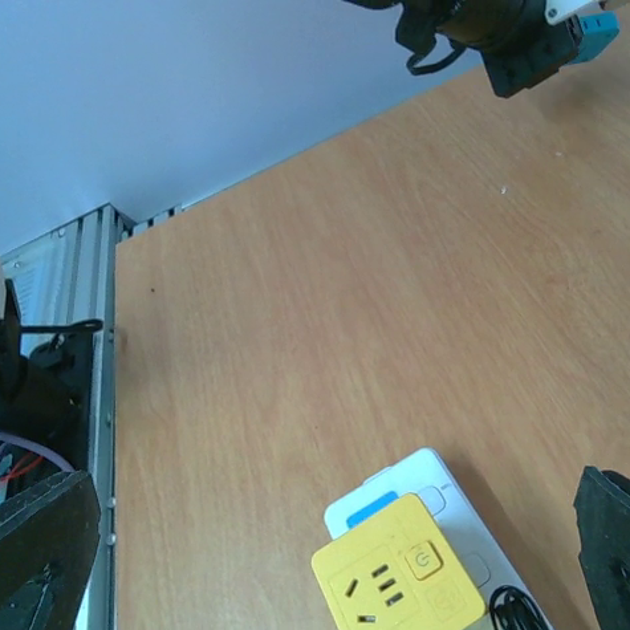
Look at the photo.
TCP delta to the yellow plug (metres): 0.02 right, 0.13 down and 0.08 forward
